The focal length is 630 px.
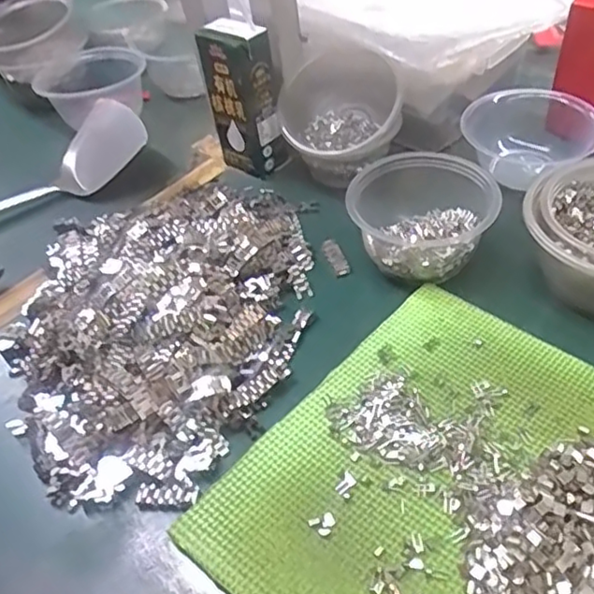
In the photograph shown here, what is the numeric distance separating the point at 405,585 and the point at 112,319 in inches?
10.65

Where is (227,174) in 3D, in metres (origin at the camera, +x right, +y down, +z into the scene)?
(-0.069, -0.123, 0.645)

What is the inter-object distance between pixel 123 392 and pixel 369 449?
0.523 feet

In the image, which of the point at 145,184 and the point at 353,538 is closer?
the point at 353,538

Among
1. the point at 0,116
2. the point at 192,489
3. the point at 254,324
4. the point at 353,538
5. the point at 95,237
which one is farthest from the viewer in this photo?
the point at 0,116

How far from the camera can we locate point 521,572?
12.52 inches

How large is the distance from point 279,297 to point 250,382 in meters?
0.089

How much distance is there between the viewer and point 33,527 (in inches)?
15.55

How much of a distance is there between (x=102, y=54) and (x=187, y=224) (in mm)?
390

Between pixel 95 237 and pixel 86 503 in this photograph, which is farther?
pixel 95 237

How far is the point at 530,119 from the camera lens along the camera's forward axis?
2.087 feet

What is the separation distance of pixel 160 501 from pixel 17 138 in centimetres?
68.3

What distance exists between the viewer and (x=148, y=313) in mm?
457

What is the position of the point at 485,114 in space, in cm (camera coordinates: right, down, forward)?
(18.3, -17.7, 60.7)

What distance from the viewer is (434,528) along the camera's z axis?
13.76 inches

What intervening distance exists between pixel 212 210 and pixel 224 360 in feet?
0.576

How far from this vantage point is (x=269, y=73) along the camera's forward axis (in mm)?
580

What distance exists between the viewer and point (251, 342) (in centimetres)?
44.1

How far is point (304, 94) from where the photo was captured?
0.613 m

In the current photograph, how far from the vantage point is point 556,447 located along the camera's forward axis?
0.371 meters

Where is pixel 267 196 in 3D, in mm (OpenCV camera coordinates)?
(-28, -95, 606)

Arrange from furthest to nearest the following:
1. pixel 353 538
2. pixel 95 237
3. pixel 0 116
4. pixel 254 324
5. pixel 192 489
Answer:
pixel 0 116
pixel 95 237
pixel 254 324
pixel 192 489
pixel 353 538

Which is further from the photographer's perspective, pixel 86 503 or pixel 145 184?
pixel 145 184
